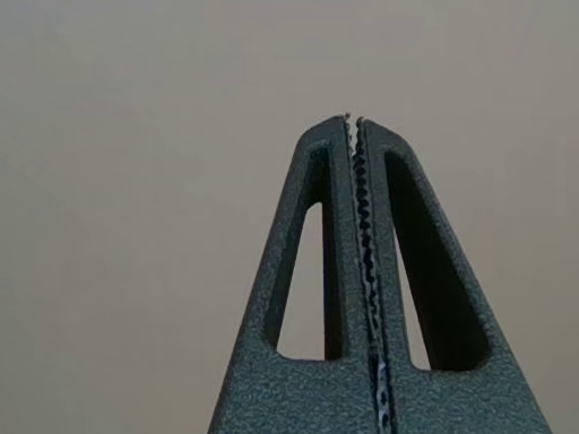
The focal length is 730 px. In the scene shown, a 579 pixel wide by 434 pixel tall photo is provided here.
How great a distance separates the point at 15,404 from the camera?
2.219ft

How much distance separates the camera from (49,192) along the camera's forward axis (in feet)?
1.881

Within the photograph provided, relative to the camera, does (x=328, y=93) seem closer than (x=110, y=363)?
Yes

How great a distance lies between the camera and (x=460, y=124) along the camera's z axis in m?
0.534

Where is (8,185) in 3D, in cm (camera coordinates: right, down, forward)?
(-22.3, -2.5, 57.1)

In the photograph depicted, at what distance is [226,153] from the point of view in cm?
55.2

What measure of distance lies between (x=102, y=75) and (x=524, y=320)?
0.392 m

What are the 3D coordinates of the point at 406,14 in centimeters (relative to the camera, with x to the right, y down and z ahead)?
(8.1, -14.1, 49.8)

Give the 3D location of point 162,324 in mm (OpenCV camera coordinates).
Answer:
(-109, 92, 628)

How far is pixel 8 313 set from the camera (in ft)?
2.063

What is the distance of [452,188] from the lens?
21.91 inches

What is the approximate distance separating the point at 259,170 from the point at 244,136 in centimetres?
3.0

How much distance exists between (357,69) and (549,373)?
0.320 metres

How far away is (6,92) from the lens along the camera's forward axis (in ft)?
1.756

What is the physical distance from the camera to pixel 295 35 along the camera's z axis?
20.00 inches

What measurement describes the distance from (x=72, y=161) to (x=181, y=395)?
239 mm

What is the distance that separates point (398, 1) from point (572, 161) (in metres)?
0.180

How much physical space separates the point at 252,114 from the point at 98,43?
4.80 inches

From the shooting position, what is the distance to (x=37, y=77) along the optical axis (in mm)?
529
